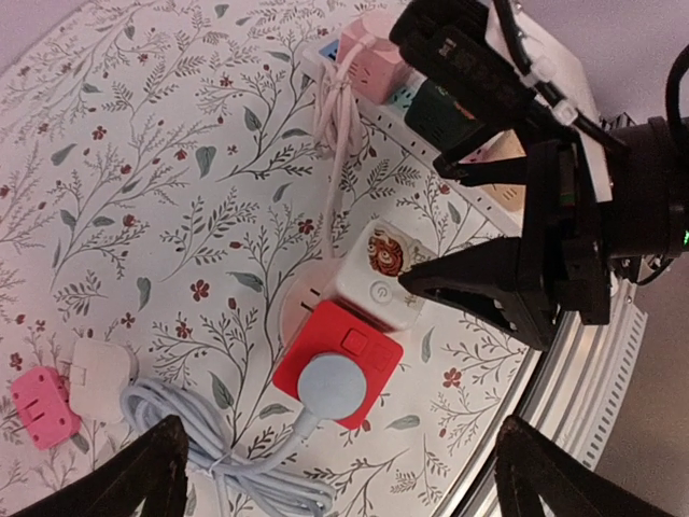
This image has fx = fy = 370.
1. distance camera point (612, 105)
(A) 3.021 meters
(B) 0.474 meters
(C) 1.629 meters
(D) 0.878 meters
B
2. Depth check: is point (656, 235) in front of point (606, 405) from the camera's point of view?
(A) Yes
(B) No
A
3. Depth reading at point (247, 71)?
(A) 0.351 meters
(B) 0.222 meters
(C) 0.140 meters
A
